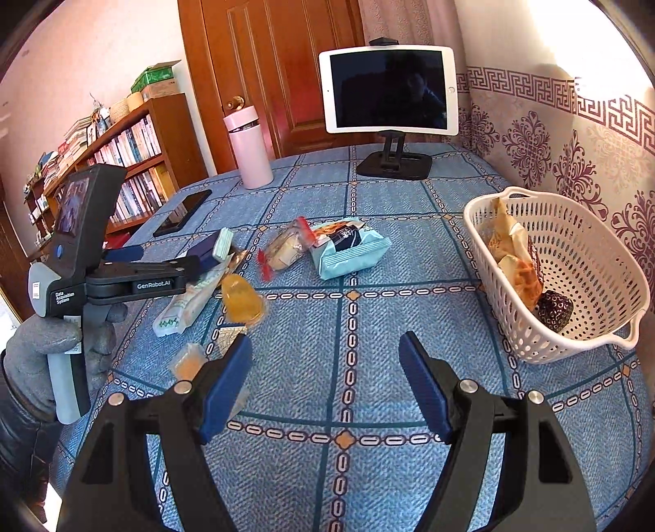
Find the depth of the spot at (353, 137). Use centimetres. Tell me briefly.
Close to 94.8 cm.
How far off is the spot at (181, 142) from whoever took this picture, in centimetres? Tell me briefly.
86.7 cm or so.
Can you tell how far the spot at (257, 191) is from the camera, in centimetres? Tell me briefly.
Somewhere near 45.2 cm.
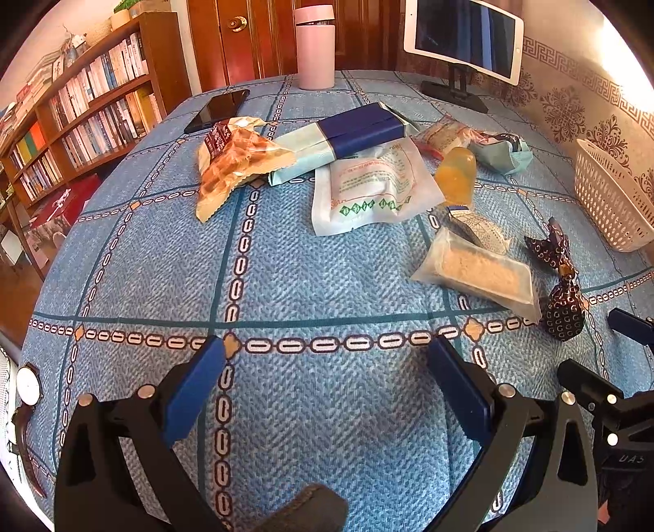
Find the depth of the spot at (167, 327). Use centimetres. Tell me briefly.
Close to 11.8 cm.
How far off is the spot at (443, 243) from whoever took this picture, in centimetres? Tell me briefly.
12.6 cm or so.
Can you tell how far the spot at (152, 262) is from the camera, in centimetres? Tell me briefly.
Somewhere near 14.4 cm.
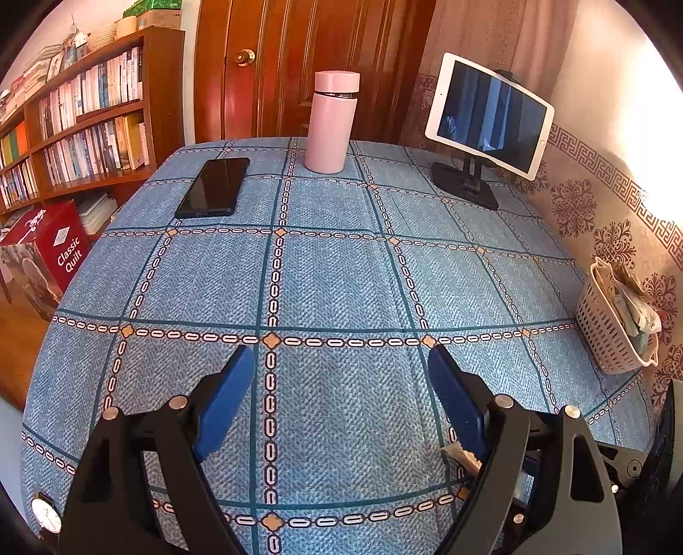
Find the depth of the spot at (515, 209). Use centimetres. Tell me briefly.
Close to 44.8 cm.
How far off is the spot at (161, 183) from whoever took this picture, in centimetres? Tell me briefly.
32.0 cm or so.
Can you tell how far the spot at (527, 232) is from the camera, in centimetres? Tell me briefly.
Somewhere near 38.8 cm.
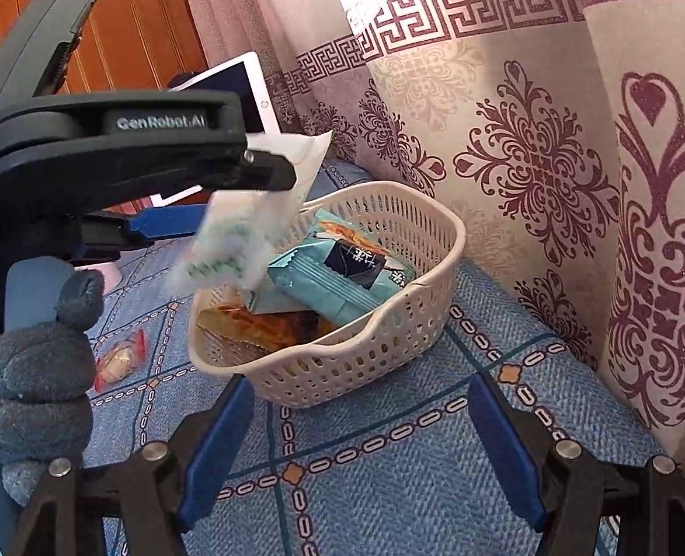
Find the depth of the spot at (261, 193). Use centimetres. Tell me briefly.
Close to 16.5 cm.
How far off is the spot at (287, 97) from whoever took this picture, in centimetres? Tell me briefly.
66.1 cm or so.
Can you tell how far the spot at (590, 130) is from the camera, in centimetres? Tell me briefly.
Somewhere near 13.8 cm.
